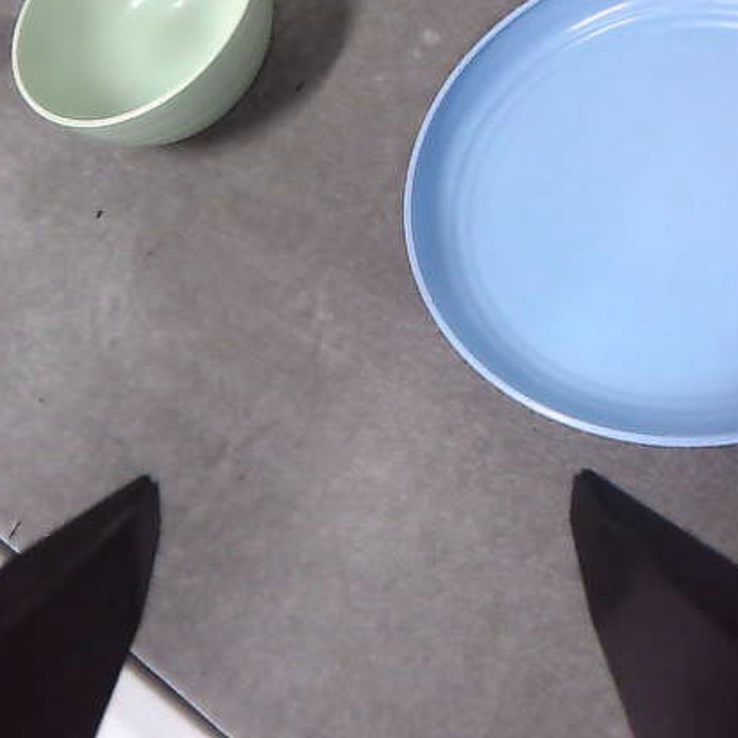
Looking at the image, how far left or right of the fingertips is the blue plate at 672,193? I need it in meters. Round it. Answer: Right 0.12 m
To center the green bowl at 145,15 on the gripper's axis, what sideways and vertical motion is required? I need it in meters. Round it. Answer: Left 0.12 m; up 0.06 m
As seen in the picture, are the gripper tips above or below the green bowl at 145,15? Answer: Below
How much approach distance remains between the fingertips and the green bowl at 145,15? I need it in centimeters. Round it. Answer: 37 cm
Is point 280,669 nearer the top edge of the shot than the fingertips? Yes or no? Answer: No
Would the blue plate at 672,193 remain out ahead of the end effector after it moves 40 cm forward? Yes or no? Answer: No
